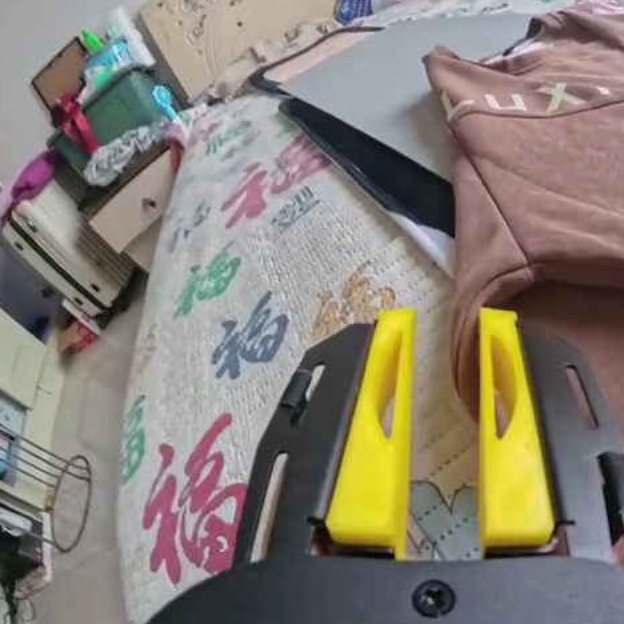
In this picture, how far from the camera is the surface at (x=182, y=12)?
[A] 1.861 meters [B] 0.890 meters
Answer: A
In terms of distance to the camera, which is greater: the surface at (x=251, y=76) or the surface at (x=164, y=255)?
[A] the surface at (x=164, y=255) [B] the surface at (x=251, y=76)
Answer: B
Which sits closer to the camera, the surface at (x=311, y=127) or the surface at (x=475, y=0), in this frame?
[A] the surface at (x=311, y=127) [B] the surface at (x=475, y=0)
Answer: A
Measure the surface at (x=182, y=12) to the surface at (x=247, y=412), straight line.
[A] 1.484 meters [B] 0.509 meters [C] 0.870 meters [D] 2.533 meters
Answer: D
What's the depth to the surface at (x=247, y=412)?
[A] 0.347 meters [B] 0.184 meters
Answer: A
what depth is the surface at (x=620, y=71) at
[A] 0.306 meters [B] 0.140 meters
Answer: A
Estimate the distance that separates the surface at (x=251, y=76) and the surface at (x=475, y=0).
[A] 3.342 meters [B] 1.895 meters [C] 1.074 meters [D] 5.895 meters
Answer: C
